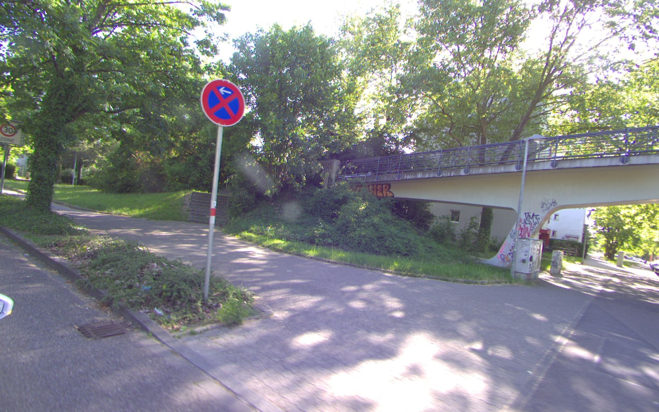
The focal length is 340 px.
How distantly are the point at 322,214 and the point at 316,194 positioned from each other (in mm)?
1072

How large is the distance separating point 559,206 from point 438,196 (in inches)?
206

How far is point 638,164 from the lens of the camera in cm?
1198

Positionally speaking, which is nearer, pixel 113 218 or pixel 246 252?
pixel 246 252

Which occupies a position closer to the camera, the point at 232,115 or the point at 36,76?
the point at 232,115

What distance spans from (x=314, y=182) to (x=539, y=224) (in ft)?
38.3

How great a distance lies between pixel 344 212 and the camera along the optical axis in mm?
13334

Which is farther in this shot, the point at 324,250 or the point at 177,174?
the point at 177,174

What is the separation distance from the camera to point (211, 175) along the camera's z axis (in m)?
21.7

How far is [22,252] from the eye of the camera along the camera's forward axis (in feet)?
22.9

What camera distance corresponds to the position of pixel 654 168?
12463 mm

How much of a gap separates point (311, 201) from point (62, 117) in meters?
10.0

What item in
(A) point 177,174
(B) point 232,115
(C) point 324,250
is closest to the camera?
(B) point 232,115

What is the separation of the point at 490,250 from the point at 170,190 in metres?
21.6

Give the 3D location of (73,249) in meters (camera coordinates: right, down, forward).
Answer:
(-5.29, 0.67, 6.95)

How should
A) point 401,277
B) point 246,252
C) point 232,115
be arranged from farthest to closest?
point 246,252 > point 401,277 > point 232,115

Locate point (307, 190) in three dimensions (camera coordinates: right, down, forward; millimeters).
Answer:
(-1338, -1338, 18778)

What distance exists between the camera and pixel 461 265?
41.2ft

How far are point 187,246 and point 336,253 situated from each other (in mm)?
4413

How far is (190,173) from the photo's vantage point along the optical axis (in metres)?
21.8

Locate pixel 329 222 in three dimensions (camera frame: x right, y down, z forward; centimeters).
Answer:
(-6, 36, 1631)

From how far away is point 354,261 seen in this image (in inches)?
389

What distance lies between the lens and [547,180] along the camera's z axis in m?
14.6
